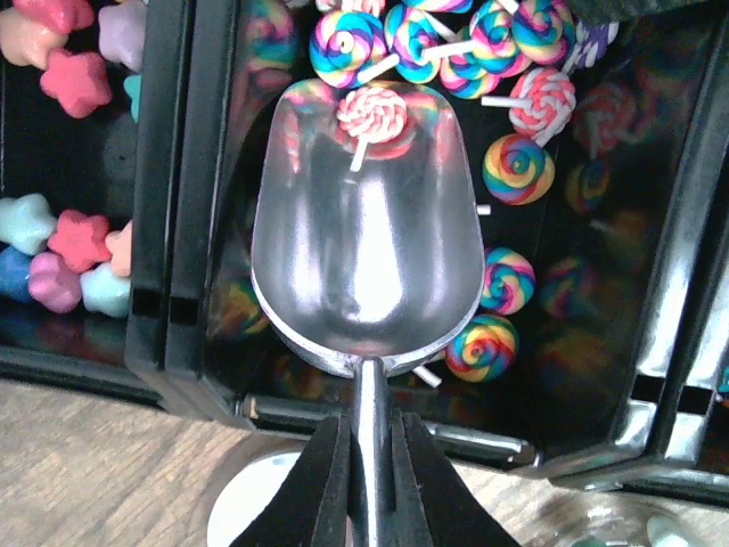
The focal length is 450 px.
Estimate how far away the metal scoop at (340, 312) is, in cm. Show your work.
Actual size ≈ 4.7 cm
Edges: (265, 310), (469, 318)
Size in pixels = √((469 − 265)² + (318 − 310)²) = 204 px
Depth = focal length × actual size / size in pixels = 450 × 4.7 / 204 = 10.4 cm
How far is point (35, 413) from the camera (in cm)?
20.1
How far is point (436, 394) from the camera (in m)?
0.161
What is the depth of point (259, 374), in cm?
15.7
